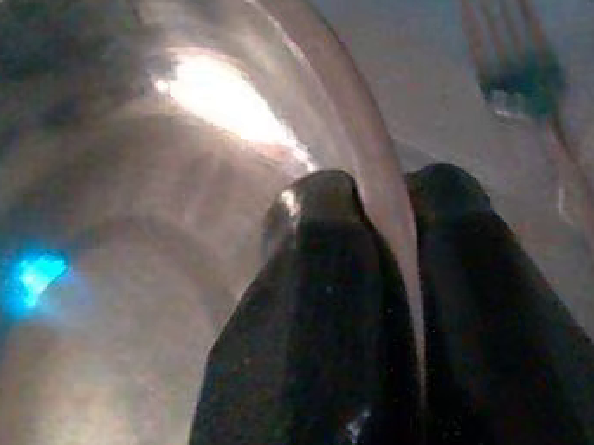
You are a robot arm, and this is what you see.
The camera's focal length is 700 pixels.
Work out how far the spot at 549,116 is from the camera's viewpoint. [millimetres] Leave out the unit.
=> 170
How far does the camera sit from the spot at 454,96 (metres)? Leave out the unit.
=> 0.187
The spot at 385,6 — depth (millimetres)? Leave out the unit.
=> 233
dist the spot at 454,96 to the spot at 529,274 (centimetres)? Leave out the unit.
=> 12.6
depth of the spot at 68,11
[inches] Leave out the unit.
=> 5.5
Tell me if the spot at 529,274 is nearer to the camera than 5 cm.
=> no
